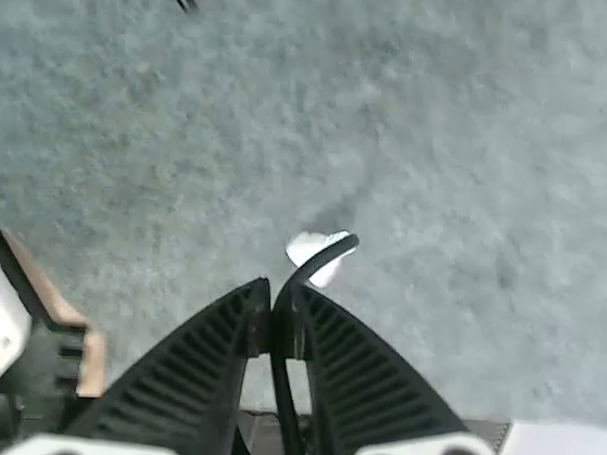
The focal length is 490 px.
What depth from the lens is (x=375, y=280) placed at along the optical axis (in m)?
0.26

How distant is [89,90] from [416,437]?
17.6 cm

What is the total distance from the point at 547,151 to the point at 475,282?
83 millimetres

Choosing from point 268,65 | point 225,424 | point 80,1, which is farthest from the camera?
point 268,65

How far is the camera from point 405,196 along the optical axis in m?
0.25

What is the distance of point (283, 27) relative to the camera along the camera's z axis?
0.20m

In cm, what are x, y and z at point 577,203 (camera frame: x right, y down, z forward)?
(15.8, -1.4, 27.9)

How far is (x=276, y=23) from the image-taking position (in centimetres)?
20.2

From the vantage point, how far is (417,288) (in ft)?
0.90

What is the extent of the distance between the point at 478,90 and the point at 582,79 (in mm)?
61

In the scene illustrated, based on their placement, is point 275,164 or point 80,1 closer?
point 80,1

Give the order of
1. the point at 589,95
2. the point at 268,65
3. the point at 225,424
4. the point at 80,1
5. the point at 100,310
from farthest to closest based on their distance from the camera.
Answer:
the point at 589,95 > the point at 100,310 > the point at 268,65 > the point at 80,1 > the point at 225,424

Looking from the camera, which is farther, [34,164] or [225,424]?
[34,164]

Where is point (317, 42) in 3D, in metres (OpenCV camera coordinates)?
(0.006, -0.079, 0.209)

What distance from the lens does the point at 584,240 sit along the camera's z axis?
0.956ft

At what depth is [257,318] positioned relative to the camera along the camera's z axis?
0.387ft

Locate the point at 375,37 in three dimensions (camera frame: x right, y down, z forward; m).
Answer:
(0.032, -0.084, 0.215)

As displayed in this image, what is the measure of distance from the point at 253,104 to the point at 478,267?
0.16 m

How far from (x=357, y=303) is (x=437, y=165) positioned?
0.09 meters

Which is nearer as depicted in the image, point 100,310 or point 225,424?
point 225,424

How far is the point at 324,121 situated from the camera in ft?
0.73

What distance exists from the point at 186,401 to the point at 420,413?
4.2 centimetres

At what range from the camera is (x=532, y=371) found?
1.062ft
